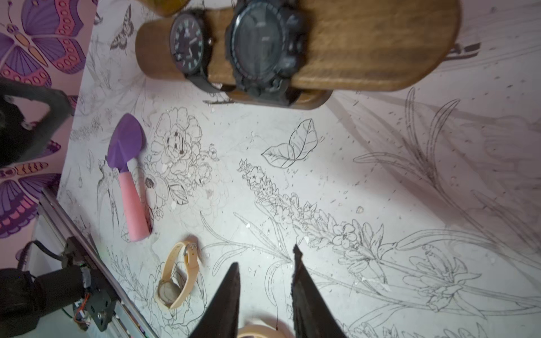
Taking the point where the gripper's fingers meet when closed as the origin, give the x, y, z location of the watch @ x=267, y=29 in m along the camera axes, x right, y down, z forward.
0.001, -0.124, 0.015
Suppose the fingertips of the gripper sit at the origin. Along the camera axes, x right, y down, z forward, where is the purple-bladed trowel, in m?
-0.227, -0.084, 0.216
